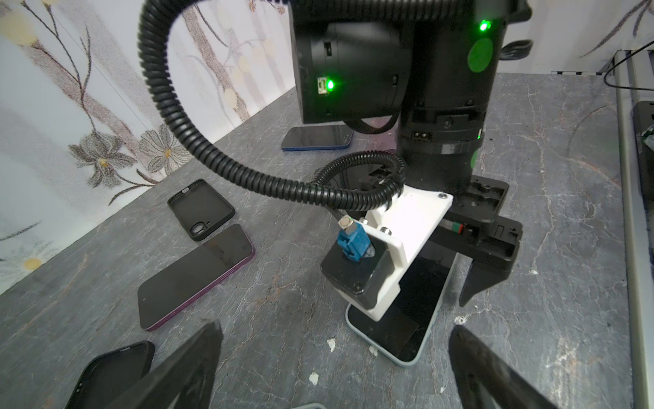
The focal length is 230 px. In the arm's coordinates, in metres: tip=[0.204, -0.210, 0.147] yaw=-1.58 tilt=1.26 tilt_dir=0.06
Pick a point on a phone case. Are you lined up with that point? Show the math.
Phone case: pixel (203, 210)
Where the gripper would land if it went straight down: (367, 392)
Offset right in the image ≈ -0.255 m
Offset up in the image ≈ 0.242 m
Image right, in the arm's axes = (cos(yaw), sin(yaw)) = (cos(-1.58), sin(-1.58)) = (-0.009, -1.000)
Image up, in the arm's axes = (-sin(yaw), cos(yaw)) = (1.000, -0.009)
Move = offset right · image right + offset up · image up = -0.255 · (-0.009, -1.000) + 0.242 · (1.000, -0.009) = (0.244, 0.253) m
New position = tip + move = (0.204, -0.210) + (0.244, 0.253) = (0.448, 0.043) m
Length of the move = √(0.244² + 0.253²) = 0.351 m
Lined up (within 0.02 m)? 0.351 ≥ 0.02, so no
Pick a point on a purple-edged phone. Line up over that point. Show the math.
Purple-edged phone: pixel (191, 276)
Where the gripper would land if it went straight down: (367, 392)
Offset right in the image ≈ -0.217 m
Offset up in the image ≈ 0.120 m
Image right, in the arm's axes = (cos(yaw), sin(yaw)) = (cos(-1.58), sin(-1.58)) = (-0.009, -1.000)
Image up, in the arm's axes = (-sin(yaw), cos(yaw)) = (1.000, -0.009)
Move = offset right · image right + offset up · image up = -0.217 · (-0.009, -1.000) + 0.120 · (1.000, -0.009) = (0.122, 0.216) m
New position = tip + move = (0.204, -0.210) + (0.122, 0.216) = (0.326, 0.006) m
Length of the move = √(0.122² + 0.216²) = 0.248 m
Lined up before the move (within 0.02 m)? 0.248 ≥ 0.02, so no
